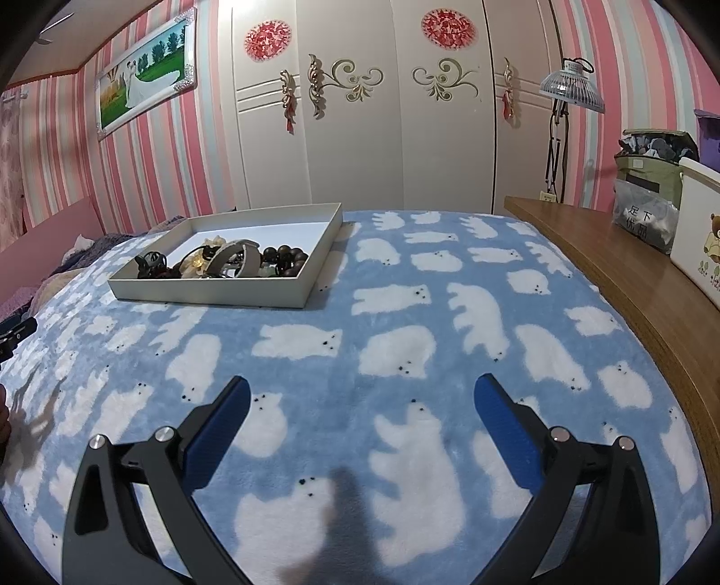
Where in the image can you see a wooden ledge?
(621, 279)

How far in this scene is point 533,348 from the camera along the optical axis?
7.42 inches

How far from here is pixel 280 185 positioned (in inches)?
43.54

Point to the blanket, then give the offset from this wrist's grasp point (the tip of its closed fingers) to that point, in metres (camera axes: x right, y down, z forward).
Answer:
[396, 342], offset (0.026, 0.000, 0.082)

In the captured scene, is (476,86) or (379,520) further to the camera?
(476,86)

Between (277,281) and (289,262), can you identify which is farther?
(289,262)

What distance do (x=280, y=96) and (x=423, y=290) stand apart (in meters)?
1.111

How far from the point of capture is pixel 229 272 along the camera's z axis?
0.974 ft

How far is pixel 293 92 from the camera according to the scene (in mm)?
889

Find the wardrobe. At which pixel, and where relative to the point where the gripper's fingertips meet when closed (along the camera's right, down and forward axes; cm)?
[383, 113], offset (8.7, -75.7, 79.5)

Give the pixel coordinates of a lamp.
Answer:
[572, 90]

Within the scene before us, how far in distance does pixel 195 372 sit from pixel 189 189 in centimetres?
204.5

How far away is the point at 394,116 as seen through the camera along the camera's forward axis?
36.54 inches

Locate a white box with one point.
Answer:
(700, 225)

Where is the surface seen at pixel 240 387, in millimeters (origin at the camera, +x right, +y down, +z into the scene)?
(-48, 37, 99)

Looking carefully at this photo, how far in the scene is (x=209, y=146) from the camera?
150.0 centimetres

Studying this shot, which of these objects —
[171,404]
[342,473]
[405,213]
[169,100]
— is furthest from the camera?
[169,100]

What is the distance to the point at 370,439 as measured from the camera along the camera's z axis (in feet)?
0.476

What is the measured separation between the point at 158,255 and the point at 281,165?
88.0cm

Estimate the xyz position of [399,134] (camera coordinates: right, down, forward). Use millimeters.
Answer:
(155, -641, 967)

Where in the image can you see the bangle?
(236, 259)

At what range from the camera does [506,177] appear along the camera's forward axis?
0.998m

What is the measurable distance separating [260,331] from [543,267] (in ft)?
1.071
